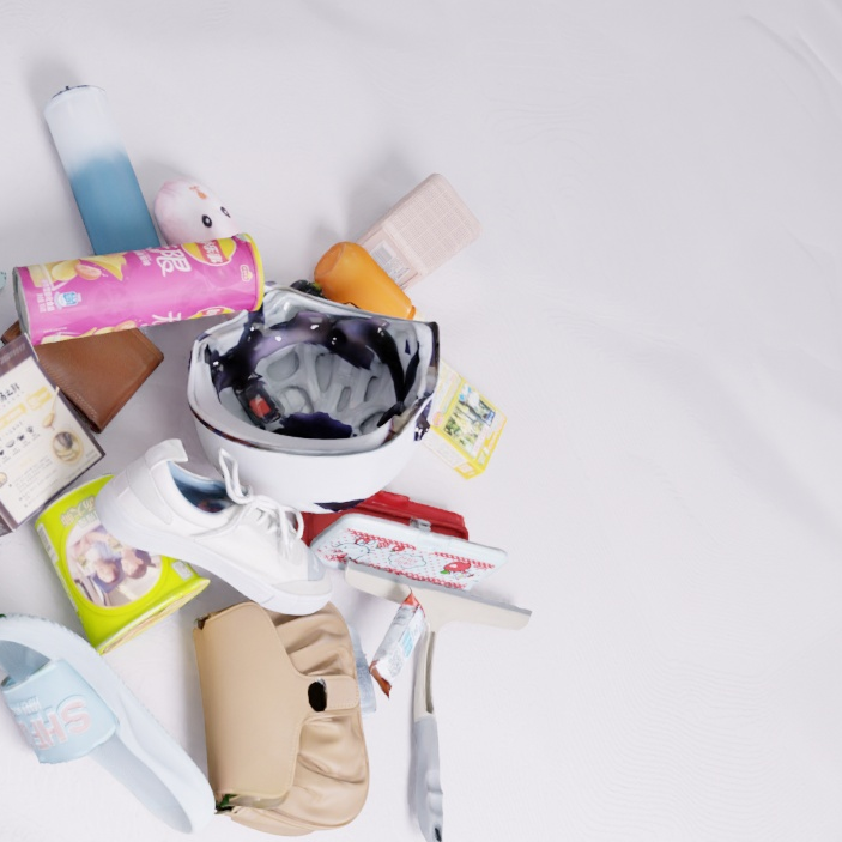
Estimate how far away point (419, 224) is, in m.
1.190
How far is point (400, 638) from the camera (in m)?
1.004
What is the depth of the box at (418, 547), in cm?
107.9
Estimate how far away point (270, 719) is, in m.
0.894
